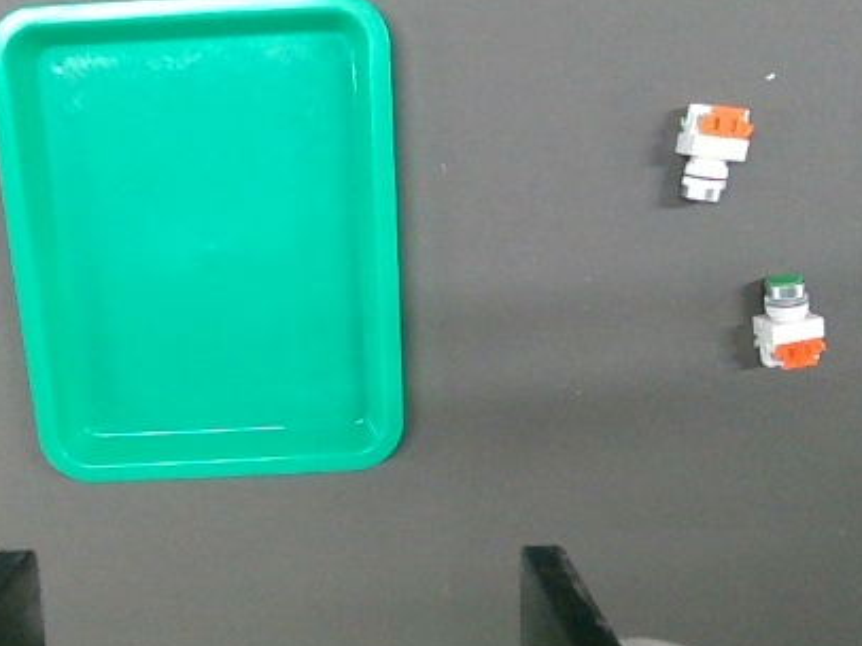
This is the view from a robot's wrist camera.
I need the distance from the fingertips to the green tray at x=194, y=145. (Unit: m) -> 0.445
